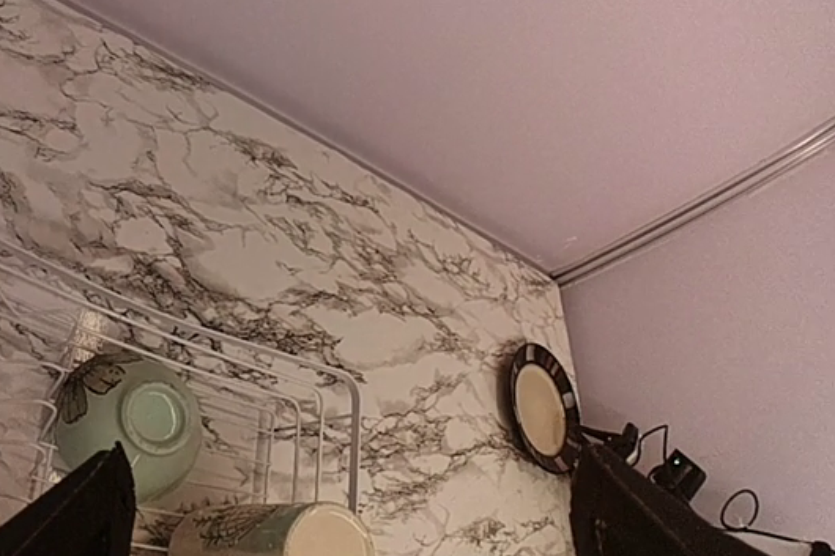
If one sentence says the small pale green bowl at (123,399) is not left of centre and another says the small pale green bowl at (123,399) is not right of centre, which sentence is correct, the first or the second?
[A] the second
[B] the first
A
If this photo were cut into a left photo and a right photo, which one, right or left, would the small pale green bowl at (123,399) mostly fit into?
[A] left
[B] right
A
